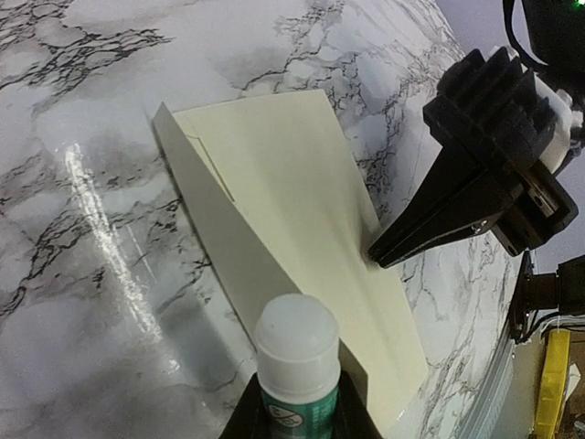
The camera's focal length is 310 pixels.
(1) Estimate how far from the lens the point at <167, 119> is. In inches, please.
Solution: Approximately 4.5 inches.
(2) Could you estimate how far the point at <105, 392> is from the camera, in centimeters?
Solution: Around 8.7 centimeters.
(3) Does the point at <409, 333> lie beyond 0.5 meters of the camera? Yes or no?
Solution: no
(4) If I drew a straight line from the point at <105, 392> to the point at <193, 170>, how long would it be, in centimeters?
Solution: Close to 9.2 centimeters.
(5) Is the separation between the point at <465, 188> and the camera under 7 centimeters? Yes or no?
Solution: no
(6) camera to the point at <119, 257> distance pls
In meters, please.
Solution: That's 0.100 meters.
